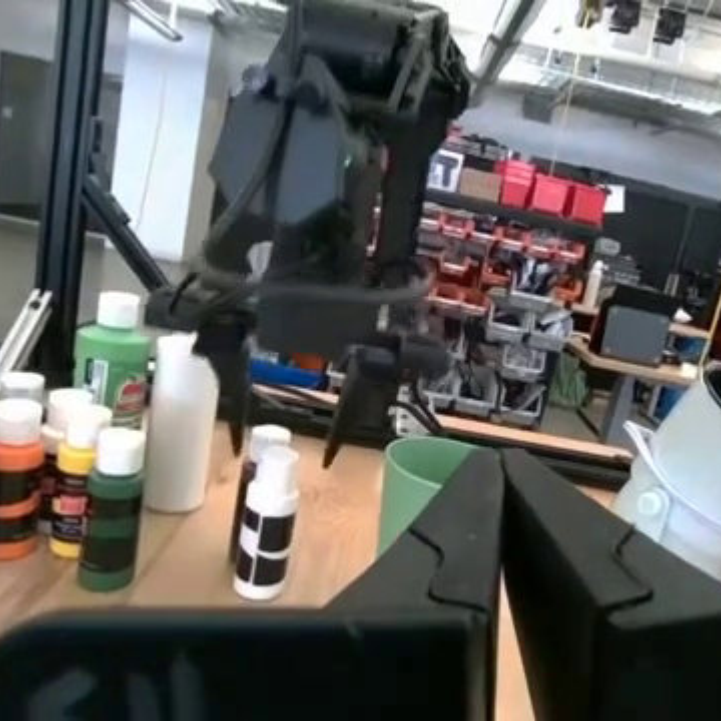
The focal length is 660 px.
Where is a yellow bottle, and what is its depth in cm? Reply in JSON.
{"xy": [93, 417], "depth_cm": 42.2}
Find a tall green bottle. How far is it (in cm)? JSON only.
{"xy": [111, 351], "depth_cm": 46.8}
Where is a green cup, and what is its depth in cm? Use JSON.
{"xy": [409, 493], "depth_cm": 37.1}
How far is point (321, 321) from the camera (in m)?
0.336
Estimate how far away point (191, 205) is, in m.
4.087
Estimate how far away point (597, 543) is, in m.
0.071
